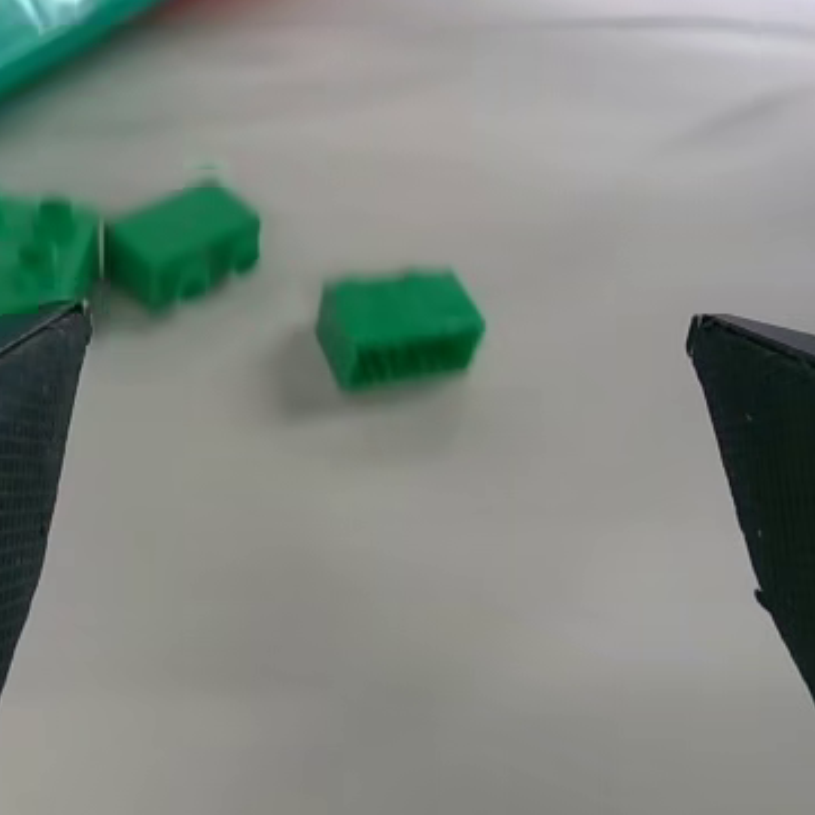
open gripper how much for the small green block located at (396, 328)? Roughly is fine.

2 cm

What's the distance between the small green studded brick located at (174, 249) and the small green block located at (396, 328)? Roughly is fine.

5 cm

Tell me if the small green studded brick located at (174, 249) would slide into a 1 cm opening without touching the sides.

no

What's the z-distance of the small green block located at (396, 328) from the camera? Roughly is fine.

18 cm

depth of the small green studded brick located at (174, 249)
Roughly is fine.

19 cm

